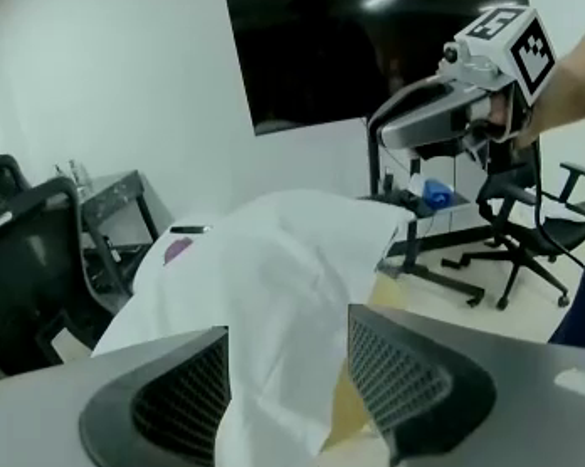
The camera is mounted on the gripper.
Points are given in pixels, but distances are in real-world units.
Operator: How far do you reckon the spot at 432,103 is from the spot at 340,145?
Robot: 118.7 cm.
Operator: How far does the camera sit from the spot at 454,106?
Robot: 17.6 cm.
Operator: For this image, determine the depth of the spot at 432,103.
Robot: 19.3 cm.
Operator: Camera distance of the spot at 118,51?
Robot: 103.0 cm.
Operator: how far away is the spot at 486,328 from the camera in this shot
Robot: 108.0 cm.
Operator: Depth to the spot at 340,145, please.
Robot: 131.4 cm.
